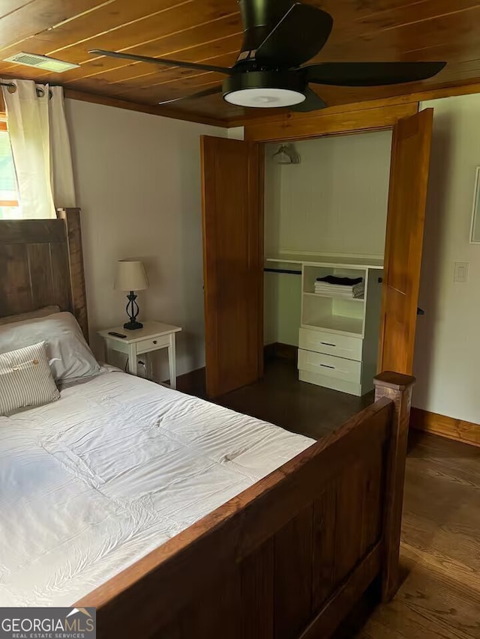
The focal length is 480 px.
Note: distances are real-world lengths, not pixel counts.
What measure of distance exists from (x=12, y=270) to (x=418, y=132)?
8.25ft

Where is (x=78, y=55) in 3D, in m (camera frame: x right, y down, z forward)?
(-0.80, -1.30, 2.38)

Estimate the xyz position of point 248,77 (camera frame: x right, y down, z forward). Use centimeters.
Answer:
(3, -77, 154)

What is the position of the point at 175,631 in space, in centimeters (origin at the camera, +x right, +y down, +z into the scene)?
(-14, 65, 101)

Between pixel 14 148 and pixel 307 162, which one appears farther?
pixel 307 162

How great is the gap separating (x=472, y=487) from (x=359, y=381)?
4.66 feet

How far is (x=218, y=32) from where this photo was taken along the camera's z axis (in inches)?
80.1

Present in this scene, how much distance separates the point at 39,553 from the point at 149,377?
2345 millimetres

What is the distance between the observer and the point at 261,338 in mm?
4473

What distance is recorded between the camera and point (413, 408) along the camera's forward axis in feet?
11.4

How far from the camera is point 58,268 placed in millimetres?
3109

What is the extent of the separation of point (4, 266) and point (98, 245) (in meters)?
0.71

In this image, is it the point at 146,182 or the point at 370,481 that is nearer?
the point at 370,481

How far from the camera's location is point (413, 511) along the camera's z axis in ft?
8.38

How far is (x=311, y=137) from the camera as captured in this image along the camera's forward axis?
12.1ft

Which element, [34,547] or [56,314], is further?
[56,314]

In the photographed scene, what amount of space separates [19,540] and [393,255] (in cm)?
265

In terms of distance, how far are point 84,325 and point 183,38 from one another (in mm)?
1891

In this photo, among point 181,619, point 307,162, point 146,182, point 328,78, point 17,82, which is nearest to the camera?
point 181,619

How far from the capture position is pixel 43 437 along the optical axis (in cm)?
210

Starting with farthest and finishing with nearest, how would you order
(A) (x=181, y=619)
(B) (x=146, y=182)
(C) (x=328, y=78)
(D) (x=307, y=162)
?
(D) (x=307, y=162), (B) (x=146, y=182), (C) (x=328, y=78), (A) (x=181, y=619)

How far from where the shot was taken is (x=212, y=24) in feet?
6.37

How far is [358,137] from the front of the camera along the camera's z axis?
4.32m
